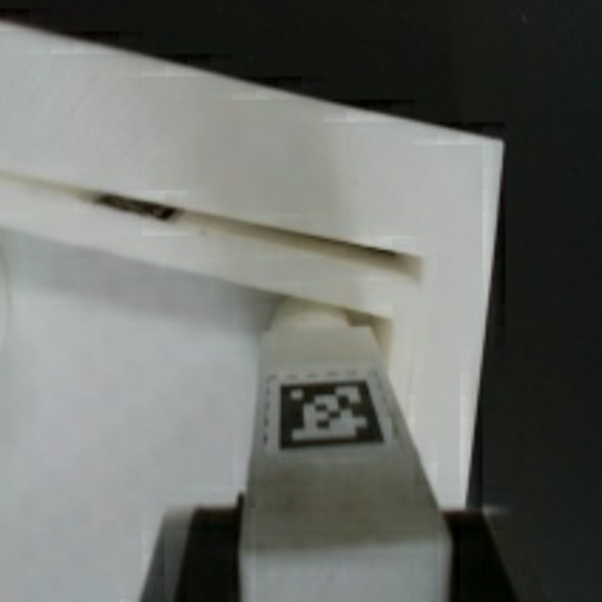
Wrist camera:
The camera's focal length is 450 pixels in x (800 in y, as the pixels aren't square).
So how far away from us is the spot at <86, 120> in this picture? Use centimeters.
11.7 cm
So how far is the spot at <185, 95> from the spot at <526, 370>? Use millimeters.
127 mm
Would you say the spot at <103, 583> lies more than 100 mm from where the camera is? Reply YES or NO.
YES
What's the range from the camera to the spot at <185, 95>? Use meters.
0.115 m
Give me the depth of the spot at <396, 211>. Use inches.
4.8 in
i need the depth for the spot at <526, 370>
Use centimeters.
16.1 cm
